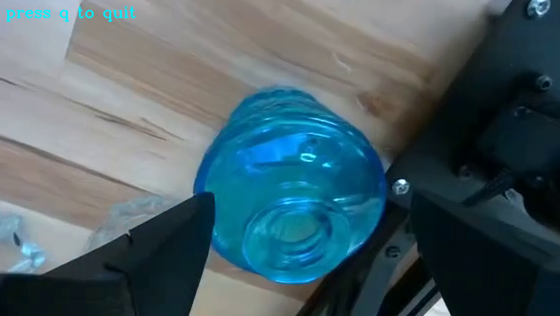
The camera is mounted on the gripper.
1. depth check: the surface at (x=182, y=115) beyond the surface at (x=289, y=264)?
Yes.
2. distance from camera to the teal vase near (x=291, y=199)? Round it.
In camera coordinates, the teal vase near (x=291, y=199) has a depth of 11 cm.
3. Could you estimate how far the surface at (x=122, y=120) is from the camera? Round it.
From the lens, the surface at (x=122, y=120) is about 18 cm away.
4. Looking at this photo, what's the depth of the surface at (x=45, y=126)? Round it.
The surface at (x=45, y=126) has a depth from the camera of 18 cm.
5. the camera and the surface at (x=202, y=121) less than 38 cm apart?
Yes.
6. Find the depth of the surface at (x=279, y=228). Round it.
From where the picture was taken, the surface at (x=279, y=228) is about 12 cm away.
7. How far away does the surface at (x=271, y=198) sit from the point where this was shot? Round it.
Seen from the camera, the surface at (x=271, y=198) lies at a depth of 11 cm.
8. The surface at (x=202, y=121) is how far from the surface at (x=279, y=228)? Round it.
A straight line from the surface at (x=279, y=228) to the surface at (x=202, y=121) would be 9 cm long.
